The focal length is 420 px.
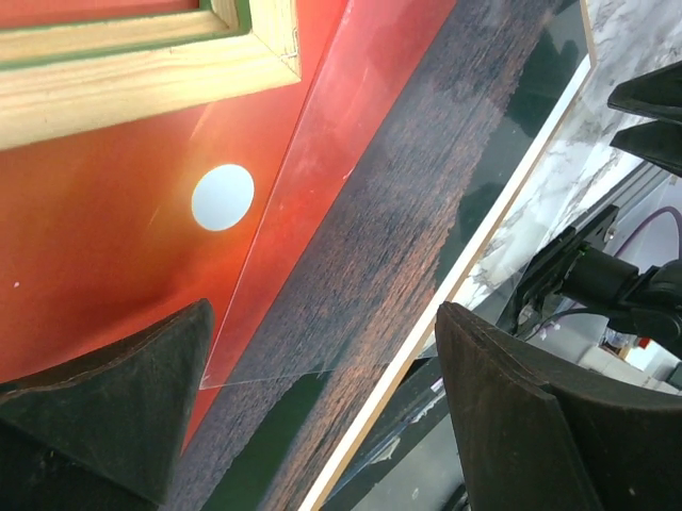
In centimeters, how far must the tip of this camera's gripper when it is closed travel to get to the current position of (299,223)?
5.0

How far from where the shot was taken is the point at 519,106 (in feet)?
0.838

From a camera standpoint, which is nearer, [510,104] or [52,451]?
[52,451]

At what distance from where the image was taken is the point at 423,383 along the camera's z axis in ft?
1.209

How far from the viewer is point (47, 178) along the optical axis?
0.114 m

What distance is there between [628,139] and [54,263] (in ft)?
1.393

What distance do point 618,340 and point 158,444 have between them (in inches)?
41.62

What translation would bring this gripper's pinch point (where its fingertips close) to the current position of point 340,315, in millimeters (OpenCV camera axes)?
(4, 12, 86)

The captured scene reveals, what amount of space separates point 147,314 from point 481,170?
20.5 cm

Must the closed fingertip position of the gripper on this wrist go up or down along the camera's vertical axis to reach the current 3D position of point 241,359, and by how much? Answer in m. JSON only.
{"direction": "down", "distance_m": 0.028}

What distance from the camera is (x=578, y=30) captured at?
0.866 ft

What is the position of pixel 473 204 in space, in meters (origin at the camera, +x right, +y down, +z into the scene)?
(0.085, -0.036, 0.272)

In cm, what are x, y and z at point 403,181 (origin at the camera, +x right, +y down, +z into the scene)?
(3.1, -4.1, 21.6)

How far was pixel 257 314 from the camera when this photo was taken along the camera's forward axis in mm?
192

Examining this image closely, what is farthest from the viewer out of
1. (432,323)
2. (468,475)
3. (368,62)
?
(432,323)

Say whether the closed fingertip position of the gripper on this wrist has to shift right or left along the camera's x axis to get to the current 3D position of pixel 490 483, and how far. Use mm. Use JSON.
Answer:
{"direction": "right", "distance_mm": 41}

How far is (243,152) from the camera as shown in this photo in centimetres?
14.9

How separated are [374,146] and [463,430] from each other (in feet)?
0.413

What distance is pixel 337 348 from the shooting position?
9.75 inches

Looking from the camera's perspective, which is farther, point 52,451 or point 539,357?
point 539,357

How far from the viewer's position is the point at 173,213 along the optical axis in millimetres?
142

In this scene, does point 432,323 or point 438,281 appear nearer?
point 438,281

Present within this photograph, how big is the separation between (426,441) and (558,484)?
41.6 centimetres

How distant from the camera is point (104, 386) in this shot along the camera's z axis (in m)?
0.081

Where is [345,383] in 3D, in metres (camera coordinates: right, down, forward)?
(0.001, 0.081, 0.274)

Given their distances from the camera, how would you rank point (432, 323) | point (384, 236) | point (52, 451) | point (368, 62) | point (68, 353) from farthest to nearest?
1. point (432, 323)
2. point (384, 236)
3. point (368, 62)
4. point (68, 353)
5. point (52, 451)

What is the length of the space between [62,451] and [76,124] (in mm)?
71
